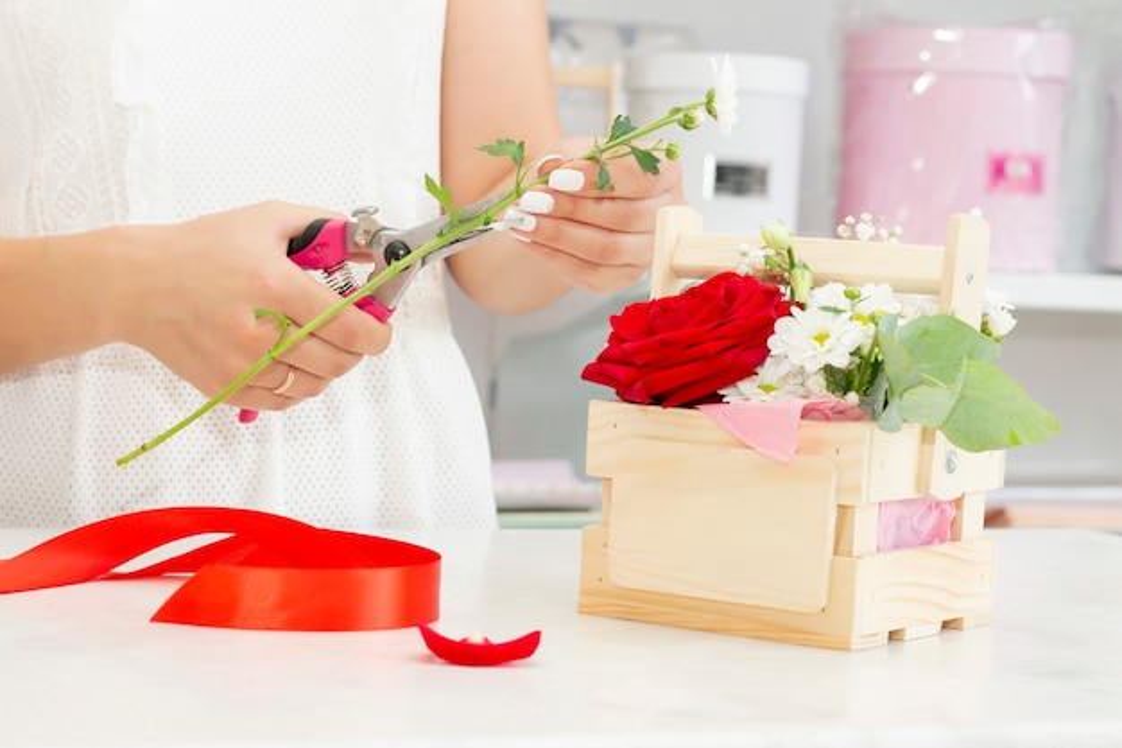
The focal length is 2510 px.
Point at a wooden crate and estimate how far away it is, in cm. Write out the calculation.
Location: (798, 510)
Opposite edges: (579, 600), (977, 320)
Size in the image = sqrt((977 - 579)^2 + (600 - 320)^2) = 487 px
Actual size ≈ 22.2 cm
Depth = focal length * actual size / size in the image = 2510 * 22.2 / 487 = 114.4 cm
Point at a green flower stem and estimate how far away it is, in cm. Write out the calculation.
Location: (380, 280)
Opposite edges: (117, 463), (703, 103)
Size in the image = sqrt((703 - 117)^2 + (463 - 103)^2) = 688 px
Actual size ≈ 33.2 cm
Depth = focal length * actual size / size in the image = 2510 * 33.2 / 688 = 121.1 cm
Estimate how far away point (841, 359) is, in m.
1.121
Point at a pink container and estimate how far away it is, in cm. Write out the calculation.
Location: (958, 133)
Opposite edges: (846, 43), (1058, 216)
Size in the image = sqrt((1058 - 846)^2 + (216 - 43)^2) = 274 px
Actual size ≈ 25.0 cm
Depth = focal length * actual size / size in the image = 2510 * 25.0 / 274 = 229.0 cm
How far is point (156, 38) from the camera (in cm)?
164.2
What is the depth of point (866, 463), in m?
1.119
